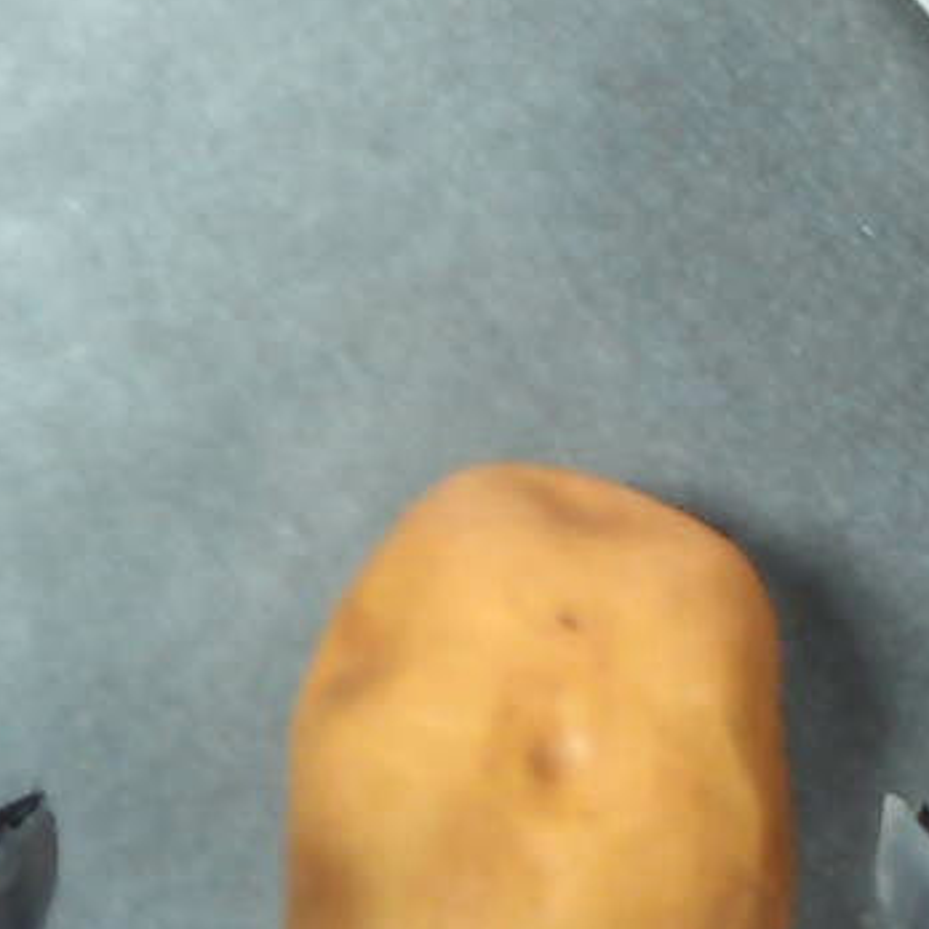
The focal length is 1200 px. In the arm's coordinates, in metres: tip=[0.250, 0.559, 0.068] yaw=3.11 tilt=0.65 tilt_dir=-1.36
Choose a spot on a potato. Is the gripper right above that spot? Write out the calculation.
Potato: pixel (543, 871)
Going straight down, the gripper lands at: (490, 827)
Offset right in the image ≈ 0.006 m
Offset up in the image ≈ -0.006 m
Image right, in the arm's axes = (cos(yaw), sin(yaw)) = (cos(3.11), sin(3.11)) = (-1.000, 0.032)
Image up, in the arm's axes = (-sin(yaw), cos(yaw)) = (-0.032, -1.000)
Move = offset right · image right + offset up · image up = 0.006 · (-1.000, 0.032) + (-0.006) · (-0.032, -1.000) = (-0.006, 0.006) m
New position = tip + move = (0.250, 0.559) + (-0.006, 0.006) = (0.244, 0.565) m
Length of the move = √((-0.006)² + 0.006²) = 0.008 m
Lined up (within 0.02 m)? 0.008 < 0.02, so yes
